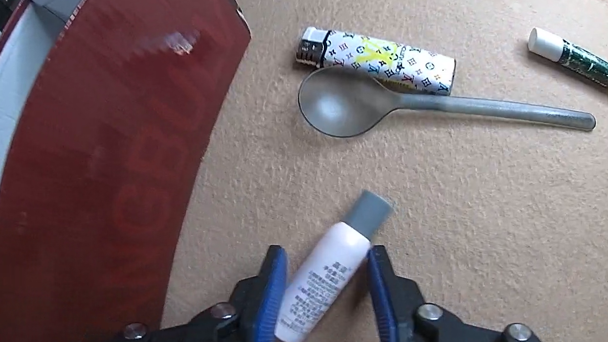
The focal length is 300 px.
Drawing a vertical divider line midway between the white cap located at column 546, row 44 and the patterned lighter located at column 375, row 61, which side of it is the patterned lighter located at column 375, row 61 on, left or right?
left
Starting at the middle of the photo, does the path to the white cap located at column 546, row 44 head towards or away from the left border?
away from
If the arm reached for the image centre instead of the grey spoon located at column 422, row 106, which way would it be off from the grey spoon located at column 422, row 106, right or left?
left
